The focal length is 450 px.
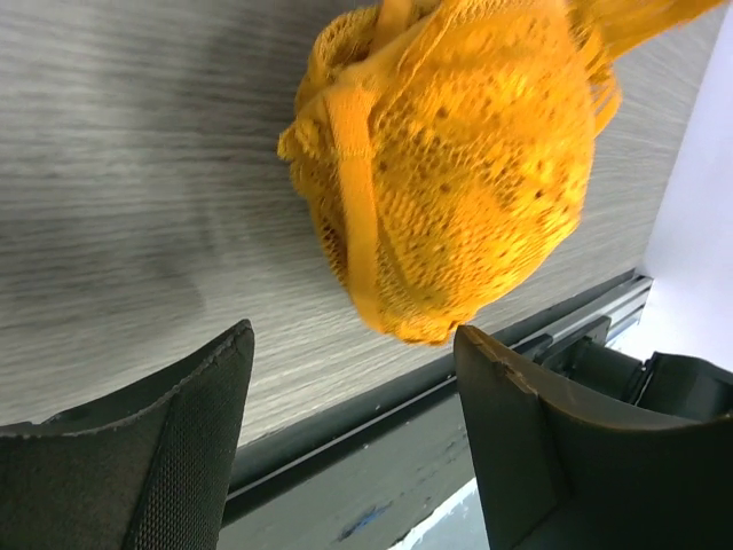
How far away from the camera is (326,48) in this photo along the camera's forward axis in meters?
0.115

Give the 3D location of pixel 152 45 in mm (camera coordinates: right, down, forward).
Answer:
(-58, -63, 121)

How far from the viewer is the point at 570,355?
1.523ft

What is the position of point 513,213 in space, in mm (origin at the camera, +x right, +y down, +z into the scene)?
(40, -18, 124)

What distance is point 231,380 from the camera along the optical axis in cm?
12.2

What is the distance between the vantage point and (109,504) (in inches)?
2.47

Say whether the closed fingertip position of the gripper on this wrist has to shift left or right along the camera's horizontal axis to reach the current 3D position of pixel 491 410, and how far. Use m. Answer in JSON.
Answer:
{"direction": "right", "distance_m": 0.034}

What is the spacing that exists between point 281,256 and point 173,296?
4.3 cm

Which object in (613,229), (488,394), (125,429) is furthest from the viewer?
(613,229)

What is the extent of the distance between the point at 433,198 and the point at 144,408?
0.082 metres

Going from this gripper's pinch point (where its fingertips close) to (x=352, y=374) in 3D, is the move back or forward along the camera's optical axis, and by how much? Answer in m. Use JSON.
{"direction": "forward", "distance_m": 0.080}

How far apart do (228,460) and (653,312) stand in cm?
76.7

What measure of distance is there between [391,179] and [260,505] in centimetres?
17.4

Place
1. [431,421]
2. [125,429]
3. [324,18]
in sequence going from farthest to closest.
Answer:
[431,421] > [324,18] > [125,429]

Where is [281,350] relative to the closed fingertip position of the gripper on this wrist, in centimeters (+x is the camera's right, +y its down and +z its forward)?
(-3.3, 1.2, 4.0)

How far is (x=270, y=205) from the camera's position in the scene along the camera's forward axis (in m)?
0.163

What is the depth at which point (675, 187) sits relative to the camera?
25.85 inches

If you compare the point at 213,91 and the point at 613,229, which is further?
the point at 613,229

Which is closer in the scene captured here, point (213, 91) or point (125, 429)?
point (125, 429)

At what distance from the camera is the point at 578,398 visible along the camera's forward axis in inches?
3.32

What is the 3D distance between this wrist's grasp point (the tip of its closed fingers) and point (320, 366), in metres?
0.067

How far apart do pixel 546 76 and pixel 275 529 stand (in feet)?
0.750

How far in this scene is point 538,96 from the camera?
0.386 feet

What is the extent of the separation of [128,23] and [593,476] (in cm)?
14.3

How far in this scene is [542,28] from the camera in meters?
0.117

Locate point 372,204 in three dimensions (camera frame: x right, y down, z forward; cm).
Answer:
(0.1, -1.9, 11.7)

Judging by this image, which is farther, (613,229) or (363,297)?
(613,229)
